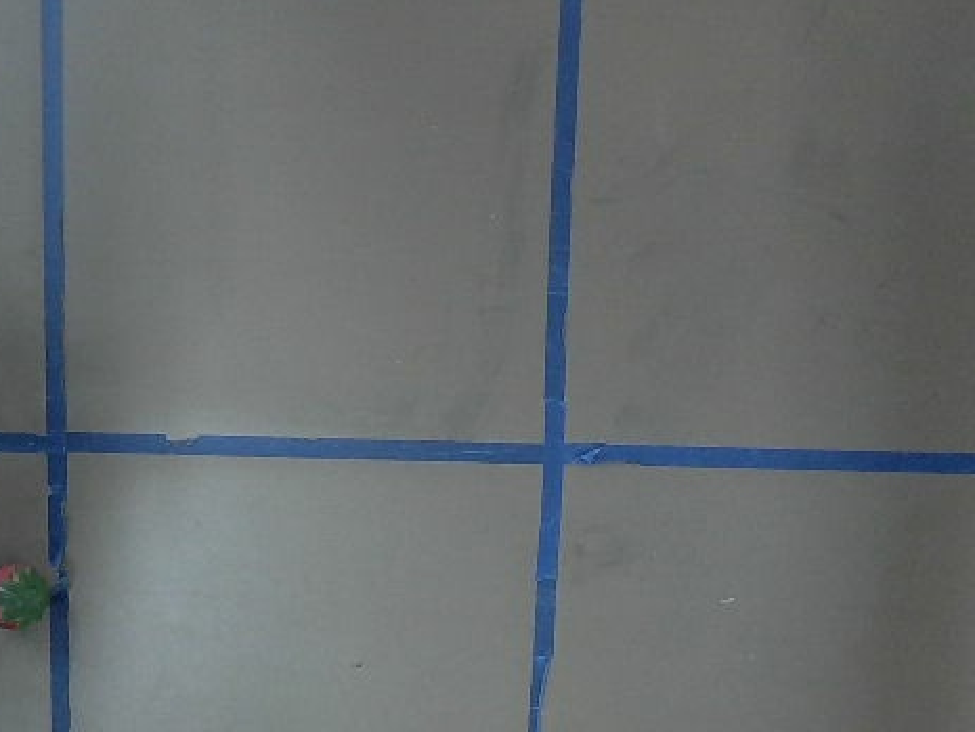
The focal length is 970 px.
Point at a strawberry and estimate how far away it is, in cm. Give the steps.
Location: (15, 592)
Edges: (14, 565), (14, 628)
Apparent size = 628 - 565 = 63 px
Real size ≈ 3.0 cm
Depth = focal length × real size / apparent size = 970 × 3.0 / 63 = 46.2 cm
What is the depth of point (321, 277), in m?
0.464
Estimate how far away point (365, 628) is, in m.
0.483
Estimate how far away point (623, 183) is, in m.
0.453
